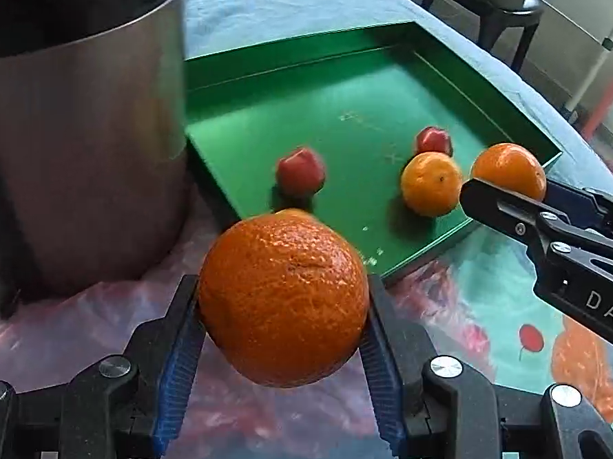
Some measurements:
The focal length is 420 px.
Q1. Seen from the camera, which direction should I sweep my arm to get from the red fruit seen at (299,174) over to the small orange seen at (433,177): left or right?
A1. Right.

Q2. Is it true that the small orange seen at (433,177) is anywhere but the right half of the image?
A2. No.

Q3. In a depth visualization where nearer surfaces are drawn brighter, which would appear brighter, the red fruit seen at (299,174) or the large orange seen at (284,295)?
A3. The large orange.

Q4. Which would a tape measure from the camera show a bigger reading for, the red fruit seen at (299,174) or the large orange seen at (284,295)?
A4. The red fruit.

